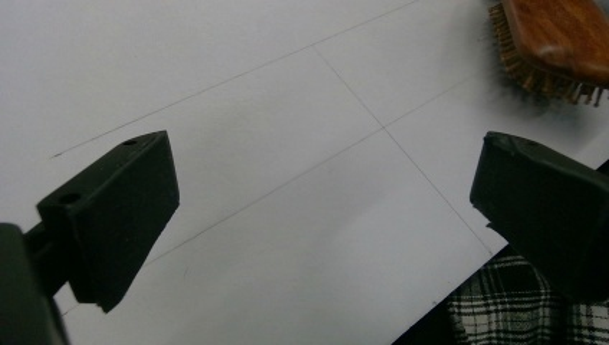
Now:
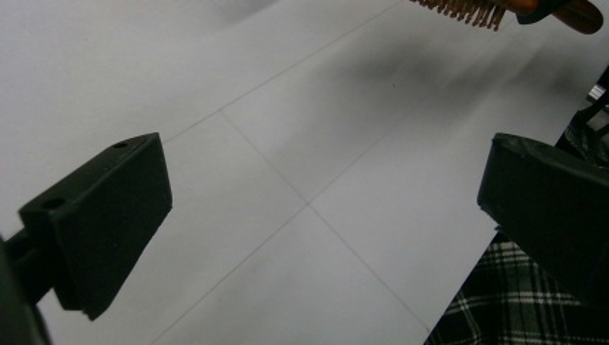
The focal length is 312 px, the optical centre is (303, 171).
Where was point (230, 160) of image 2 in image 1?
[317, 84]
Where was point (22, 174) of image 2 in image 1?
[158, 74]
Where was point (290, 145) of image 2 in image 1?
[372, 79]
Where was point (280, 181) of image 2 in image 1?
[360, 106]
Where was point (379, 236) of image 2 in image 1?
[450, 165]
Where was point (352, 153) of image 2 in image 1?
[430, 92]
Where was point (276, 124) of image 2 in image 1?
[360, 61]
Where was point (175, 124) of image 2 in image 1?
[274, 51]
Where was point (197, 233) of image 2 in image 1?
[285, 135]
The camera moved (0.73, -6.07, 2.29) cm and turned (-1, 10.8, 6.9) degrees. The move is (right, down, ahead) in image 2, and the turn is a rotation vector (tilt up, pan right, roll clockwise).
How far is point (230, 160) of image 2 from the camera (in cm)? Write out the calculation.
Same point in image 1: (317, 84)
Lens distortion: small
Corrected for the turn = (317, 84) rotated by (1, -10.8, -6.9) degrees = (247, 79)
Parallax in y = 79 − 160 = -81 px
Pixels from centre = 79 − 171 = -92 px
Depth = (focal length × move down − pixels from centre × move ahead) ÷ parallax = (312 × (-6.07) − (-92) × 2.29) ÷ (-81) = (-1893.84 − (-210.68)) ÷ (-81) = -1683.16 ÷ (-81) = 20.8 cm
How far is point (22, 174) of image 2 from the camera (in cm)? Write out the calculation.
Same point in image 1: (158, 74)
Lens distortion: small
Corrected for the turn = (158, 74) rotated by (1, -10.8, -6.9) degrees = (65, 80)
Parallax in y = 80 − 174 = -94 px
Pixels from centre = 80 − 171 = -91 px
Depth = (focal length × move down − pixels from centre × move ahead) ÷ parallax = (312 × (-6.07) − (-91) × 2.29) ÷ (-94) = (-1893.84 − (-208.39)) ÷ (-94) = -1685.45 ÷ (-94) = 17.9 cm
